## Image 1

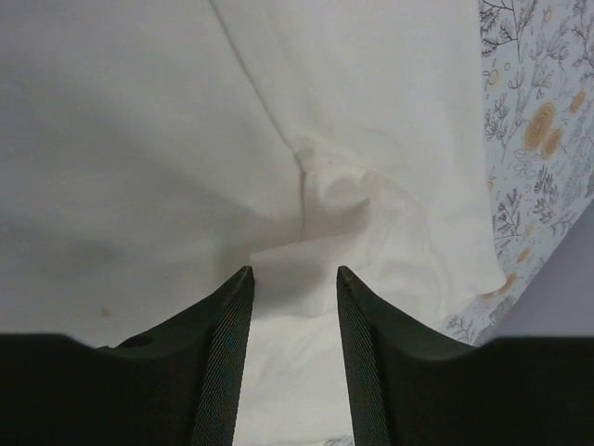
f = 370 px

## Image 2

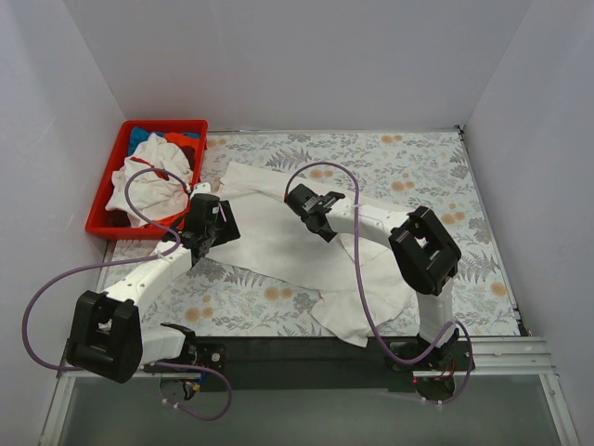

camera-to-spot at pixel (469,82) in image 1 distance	20.5 cm
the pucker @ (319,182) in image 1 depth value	18.3 cm
